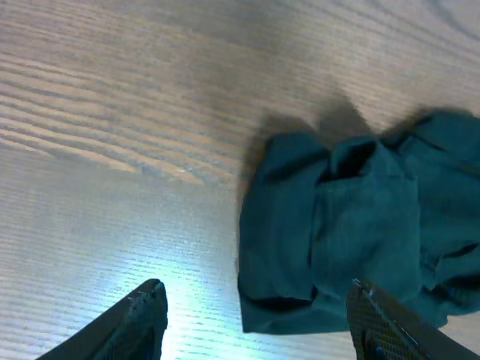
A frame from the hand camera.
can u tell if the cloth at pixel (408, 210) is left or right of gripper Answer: It's right for the cloth at pixel (408, 210).
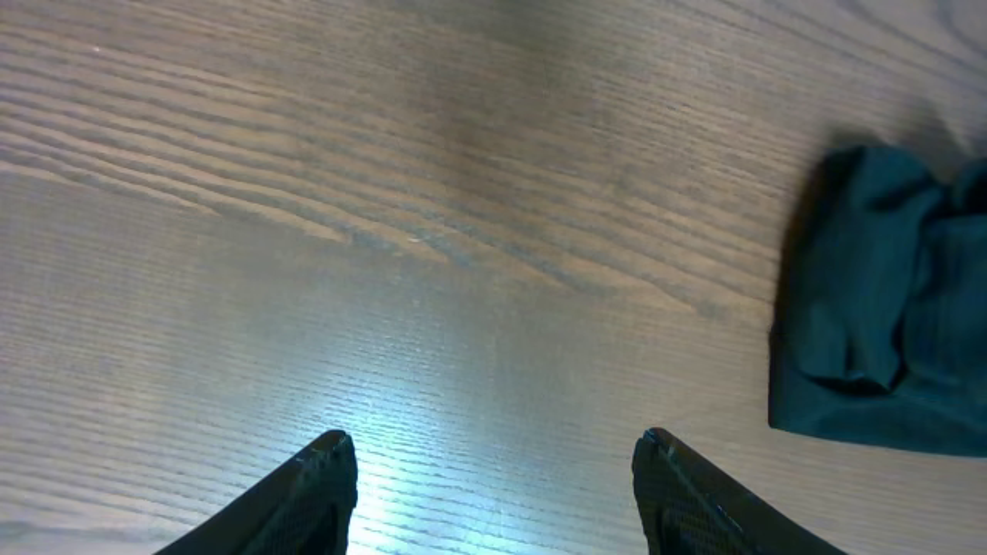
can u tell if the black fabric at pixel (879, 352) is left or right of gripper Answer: It's right for the black fabric at pixel (879, 352).
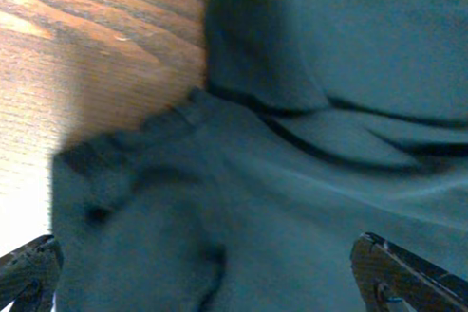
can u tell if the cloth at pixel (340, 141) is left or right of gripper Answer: It's right for the cloth at pixel (340, 141).
